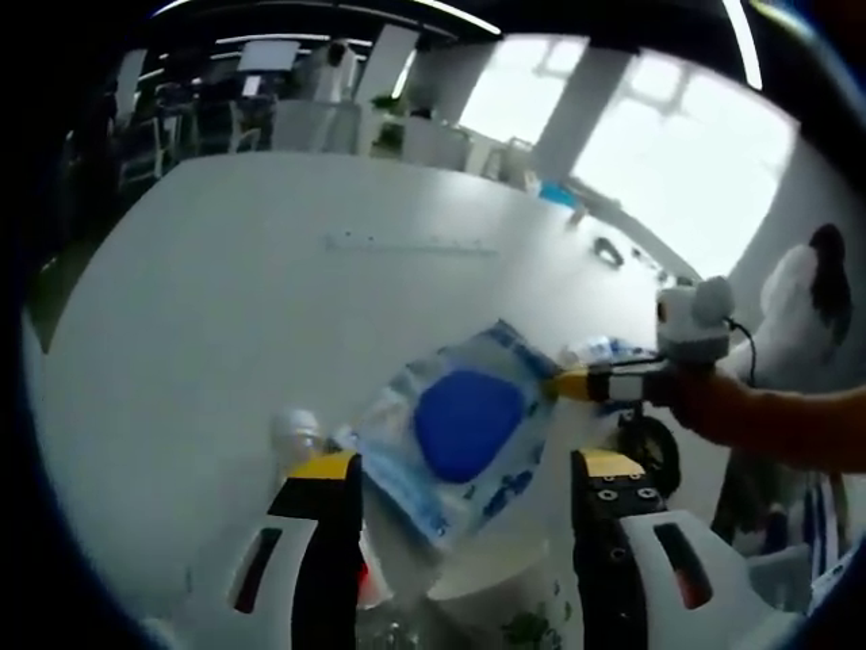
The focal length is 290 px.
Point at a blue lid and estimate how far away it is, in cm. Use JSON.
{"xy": [470, 412], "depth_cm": 22.8}
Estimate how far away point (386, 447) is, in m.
0.182
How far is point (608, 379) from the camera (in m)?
0.220
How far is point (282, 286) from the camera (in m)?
0.262
